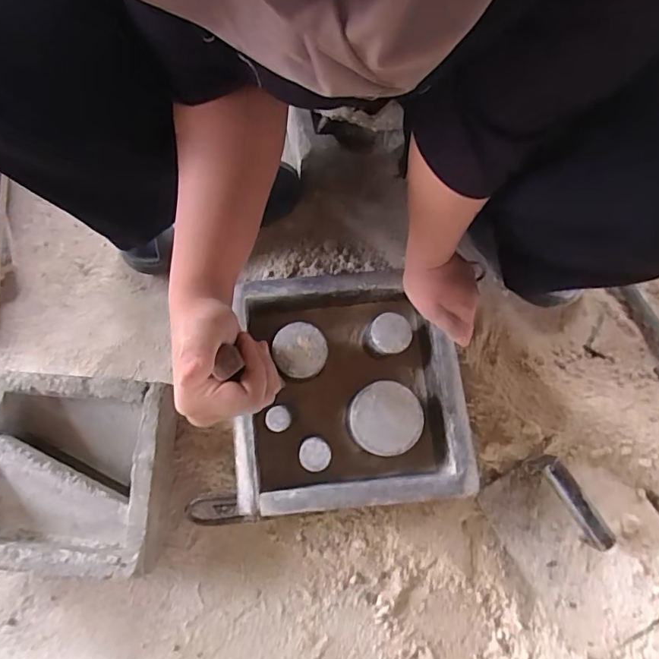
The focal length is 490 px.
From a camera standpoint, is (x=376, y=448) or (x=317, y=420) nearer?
(x=376, y=448)

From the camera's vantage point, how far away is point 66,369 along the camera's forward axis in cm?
62.3

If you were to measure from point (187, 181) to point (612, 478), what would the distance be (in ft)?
1.865

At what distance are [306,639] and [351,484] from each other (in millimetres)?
218

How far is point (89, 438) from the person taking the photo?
1.839 ft

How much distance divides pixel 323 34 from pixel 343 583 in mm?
563

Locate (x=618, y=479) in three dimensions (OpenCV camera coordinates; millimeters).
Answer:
(332, 172, 593)

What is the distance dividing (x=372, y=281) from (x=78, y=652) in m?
0.530

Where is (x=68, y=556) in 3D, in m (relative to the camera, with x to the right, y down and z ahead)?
(-0.264, 0.229, 0.493)

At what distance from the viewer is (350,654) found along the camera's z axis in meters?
0.577

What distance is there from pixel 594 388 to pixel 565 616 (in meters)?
0.261

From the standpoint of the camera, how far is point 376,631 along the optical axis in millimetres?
583

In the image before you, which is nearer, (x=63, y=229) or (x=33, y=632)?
(x=33, y=632)

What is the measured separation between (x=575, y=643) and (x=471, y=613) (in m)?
0.106

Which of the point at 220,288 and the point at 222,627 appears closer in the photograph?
the point at 220,288

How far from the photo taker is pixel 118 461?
0.558 metres

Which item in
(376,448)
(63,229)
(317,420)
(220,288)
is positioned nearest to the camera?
(220,288)

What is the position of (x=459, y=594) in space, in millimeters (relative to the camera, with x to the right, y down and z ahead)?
(149, 306, 591)

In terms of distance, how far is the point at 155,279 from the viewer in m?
0.663

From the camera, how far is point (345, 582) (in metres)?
0.585

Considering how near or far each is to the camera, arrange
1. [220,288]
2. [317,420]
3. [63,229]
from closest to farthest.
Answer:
[220,288]
[317,420]
[63,229]

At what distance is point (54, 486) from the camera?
20.08 inches

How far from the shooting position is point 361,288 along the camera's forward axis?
1.781 feet
